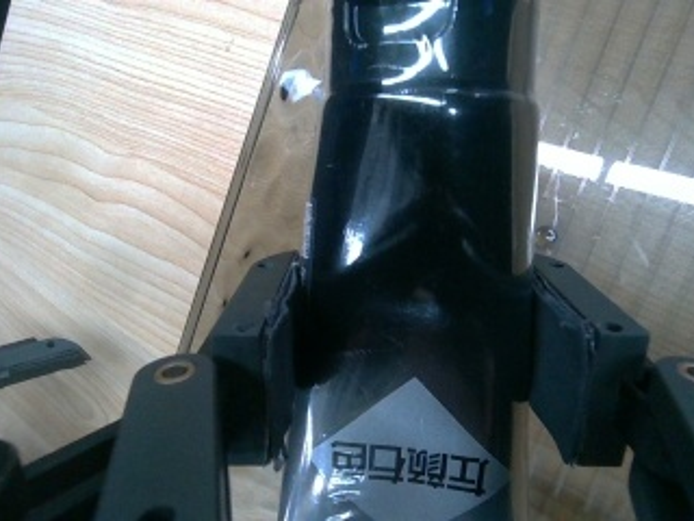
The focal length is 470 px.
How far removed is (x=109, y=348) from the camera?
25.9cm

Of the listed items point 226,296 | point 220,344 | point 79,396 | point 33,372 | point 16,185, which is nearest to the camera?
point 220,344

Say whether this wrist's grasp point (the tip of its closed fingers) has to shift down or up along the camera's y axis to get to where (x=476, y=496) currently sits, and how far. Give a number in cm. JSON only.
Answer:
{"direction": "down", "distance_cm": 3.3}

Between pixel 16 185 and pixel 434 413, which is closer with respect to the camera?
pixel 434 413

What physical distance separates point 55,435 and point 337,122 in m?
0.29

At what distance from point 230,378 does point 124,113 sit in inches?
9.01

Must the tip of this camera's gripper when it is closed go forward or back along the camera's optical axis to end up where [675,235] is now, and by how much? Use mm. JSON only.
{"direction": "forward", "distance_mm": 36}

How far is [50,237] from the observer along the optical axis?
28.0 centimetres

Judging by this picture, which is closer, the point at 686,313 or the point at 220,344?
the point at 220,344

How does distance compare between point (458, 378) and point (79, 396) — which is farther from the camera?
point (79, 396)

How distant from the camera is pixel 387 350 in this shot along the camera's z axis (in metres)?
0.08

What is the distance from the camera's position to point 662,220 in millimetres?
150

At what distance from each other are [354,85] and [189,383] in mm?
53

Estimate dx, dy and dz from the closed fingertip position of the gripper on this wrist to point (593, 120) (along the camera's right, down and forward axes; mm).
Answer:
(72, -55, 47)

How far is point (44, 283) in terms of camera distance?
28.3 cm

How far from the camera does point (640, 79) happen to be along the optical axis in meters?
0.15

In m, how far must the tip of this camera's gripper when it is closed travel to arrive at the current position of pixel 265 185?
0.06

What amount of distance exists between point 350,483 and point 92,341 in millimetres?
233

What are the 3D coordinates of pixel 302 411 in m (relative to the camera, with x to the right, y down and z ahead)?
(-0.008, 0.027, 0.084)

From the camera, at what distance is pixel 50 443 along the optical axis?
281 mm

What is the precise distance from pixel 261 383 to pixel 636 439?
0.06m

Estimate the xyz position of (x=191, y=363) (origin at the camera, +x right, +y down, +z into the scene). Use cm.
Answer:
(-2.2, 1.5, 6.9)

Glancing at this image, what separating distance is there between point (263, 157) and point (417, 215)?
7.2 centimetres

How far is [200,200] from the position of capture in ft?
0.76

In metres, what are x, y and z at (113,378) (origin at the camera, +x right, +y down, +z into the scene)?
(-0.125, 0.064, 0.258)

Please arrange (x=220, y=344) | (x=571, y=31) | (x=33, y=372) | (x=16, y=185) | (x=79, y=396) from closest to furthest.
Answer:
(x=220, y=344) → (x=571, y=31) → (x=33, y=372) → (x=79, y=396) → (x=16, y=185)

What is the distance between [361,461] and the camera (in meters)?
0.08
